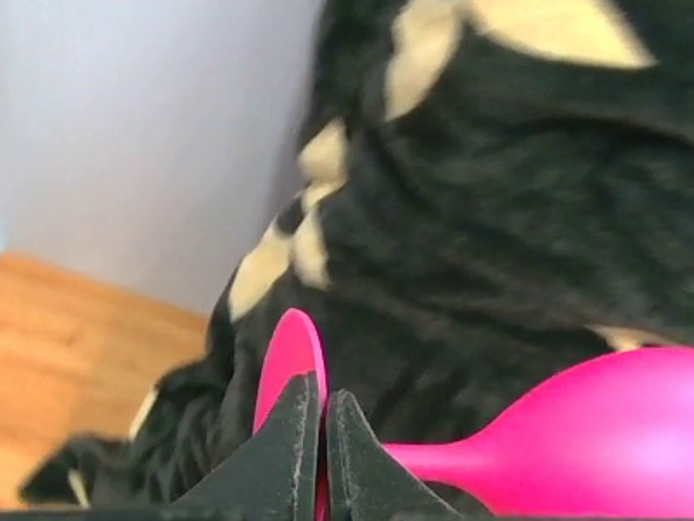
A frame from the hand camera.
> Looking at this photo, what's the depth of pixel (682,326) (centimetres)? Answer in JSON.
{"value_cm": 30.2}
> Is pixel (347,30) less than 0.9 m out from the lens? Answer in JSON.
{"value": true}
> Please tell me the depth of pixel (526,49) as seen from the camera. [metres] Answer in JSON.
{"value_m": 0.306}
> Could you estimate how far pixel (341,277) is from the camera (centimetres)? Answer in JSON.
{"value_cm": 36.4}
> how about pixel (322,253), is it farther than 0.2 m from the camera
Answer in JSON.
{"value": true}
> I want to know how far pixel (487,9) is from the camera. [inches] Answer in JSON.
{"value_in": 12.4}
